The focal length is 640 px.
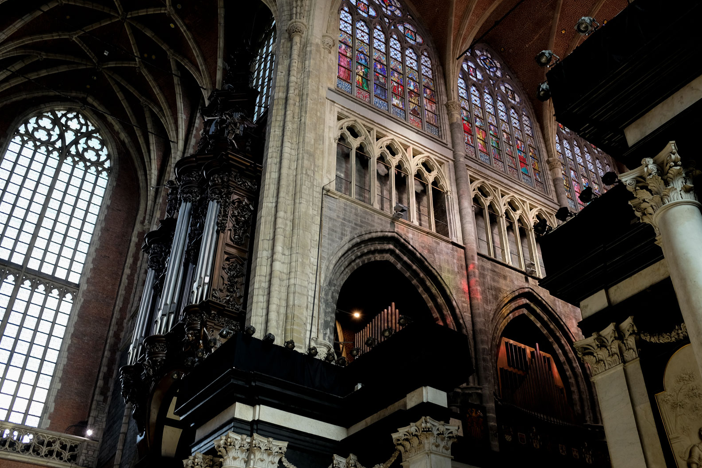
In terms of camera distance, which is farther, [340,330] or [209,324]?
[340,330]

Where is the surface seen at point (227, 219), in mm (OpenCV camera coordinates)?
(-2474, -296, 12694)

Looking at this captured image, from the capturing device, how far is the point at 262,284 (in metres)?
11.3

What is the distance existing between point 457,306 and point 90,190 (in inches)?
540

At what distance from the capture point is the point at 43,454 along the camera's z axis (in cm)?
1619

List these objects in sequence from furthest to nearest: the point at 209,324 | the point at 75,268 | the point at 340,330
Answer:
1. the point at 75,268
2. the point at 340,330
3. the point at 209,324

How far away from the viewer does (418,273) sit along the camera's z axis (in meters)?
14.5

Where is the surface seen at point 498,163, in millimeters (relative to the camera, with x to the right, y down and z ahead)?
(4406, -2091, 18954)

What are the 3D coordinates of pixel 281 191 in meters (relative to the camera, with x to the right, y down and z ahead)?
(-1.35, -0.83, 12.47)

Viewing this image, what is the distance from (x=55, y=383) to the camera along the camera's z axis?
17.7 meters

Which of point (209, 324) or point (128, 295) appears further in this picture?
point (128, 295)

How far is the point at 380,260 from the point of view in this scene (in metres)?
14.1

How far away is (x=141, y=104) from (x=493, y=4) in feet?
41.4

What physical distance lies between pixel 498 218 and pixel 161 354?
9.67 m

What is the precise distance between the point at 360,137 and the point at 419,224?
2547 millimetres

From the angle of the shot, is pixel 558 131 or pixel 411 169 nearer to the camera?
pixel 411 169

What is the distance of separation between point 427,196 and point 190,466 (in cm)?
914

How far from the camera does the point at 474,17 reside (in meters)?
20.4

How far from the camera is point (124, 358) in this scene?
18.2m

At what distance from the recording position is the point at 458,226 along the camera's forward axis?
15.9 meters

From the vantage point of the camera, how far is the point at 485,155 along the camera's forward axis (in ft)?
61.7

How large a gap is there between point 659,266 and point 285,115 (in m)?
8.62

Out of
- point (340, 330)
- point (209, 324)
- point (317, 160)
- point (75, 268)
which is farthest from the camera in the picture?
point (75, 268)
